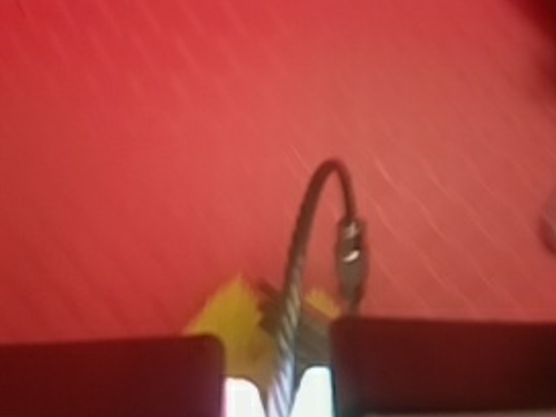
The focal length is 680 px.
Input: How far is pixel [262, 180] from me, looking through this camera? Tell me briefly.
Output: Somewhere near 183mm.
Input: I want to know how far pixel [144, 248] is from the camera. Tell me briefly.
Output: 184mm or so.
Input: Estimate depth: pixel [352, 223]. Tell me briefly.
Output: About 177mm.
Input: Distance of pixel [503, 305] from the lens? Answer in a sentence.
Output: The depth is 177mm.
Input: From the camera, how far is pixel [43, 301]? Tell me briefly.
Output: Looks like 184mm.
